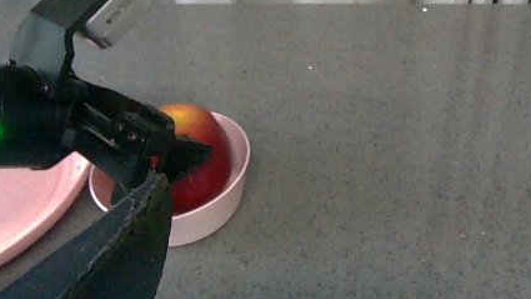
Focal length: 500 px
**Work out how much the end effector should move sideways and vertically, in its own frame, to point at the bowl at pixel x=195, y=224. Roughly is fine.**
In the gripper's frame, pointing the fingers straight at the bowl at pixel x=195, y=224 calls for a shift of 11 centimeters left and 20 centimeters down.

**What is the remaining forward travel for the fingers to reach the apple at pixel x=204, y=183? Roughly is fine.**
Something like 21 centimeters.

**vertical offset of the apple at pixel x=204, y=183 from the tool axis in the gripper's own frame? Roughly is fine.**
For the arm to point straight at the apple at pixel x=204, y=183, its up/down shift in the gripper frame is 19 centimeters down.

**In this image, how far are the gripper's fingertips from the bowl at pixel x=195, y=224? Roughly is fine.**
The fingertips are 29 centimeters from the bowl at pixel x=195, y=224.

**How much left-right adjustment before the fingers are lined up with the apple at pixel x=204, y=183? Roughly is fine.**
Roughly 11 centimeters left.

